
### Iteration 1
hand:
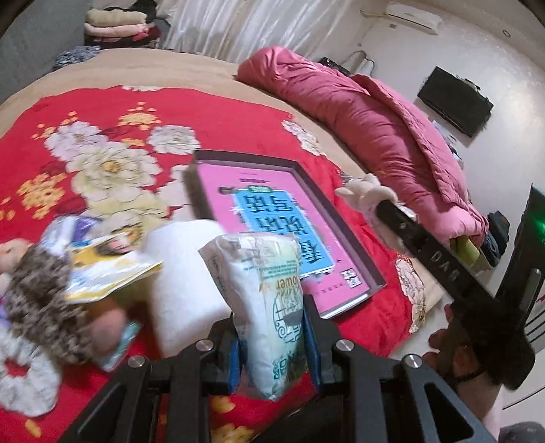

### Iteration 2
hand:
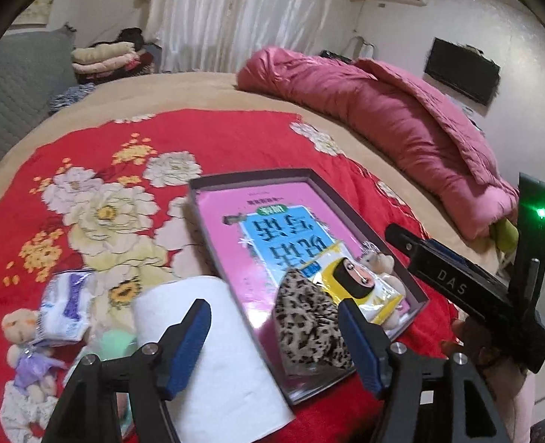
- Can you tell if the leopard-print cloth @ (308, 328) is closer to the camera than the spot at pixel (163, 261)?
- yes
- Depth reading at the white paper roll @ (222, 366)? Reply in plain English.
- The white paper roll @ (222, 366) sits about 11.7 centimeters away.
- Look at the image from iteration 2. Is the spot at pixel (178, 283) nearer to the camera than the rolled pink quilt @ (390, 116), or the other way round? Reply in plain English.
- The spot at pixel (178, 283) sits closer.
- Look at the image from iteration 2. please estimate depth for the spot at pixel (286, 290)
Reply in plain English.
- Roughly 16.9 centimeters from the viewpoint.
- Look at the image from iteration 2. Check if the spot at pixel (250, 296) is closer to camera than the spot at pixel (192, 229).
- yes
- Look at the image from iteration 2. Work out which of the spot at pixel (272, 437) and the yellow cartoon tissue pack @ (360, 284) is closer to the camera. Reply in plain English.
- The nearer one is the spot at pixel (272, 437).
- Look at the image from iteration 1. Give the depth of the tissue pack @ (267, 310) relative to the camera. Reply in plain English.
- Approximately 8.7 centimeters.
